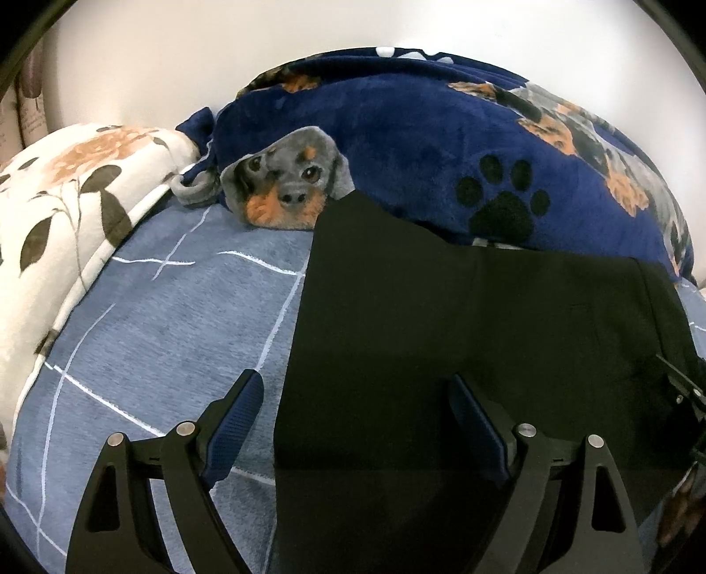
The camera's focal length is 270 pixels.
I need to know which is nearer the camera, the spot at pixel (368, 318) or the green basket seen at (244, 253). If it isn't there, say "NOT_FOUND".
NOT_FOUND
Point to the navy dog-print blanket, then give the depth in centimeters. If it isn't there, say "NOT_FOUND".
(441, 146), 16.2 centimeters
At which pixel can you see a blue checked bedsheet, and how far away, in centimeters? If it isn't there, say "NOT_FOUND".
(167, 318), 14.3 centimeters
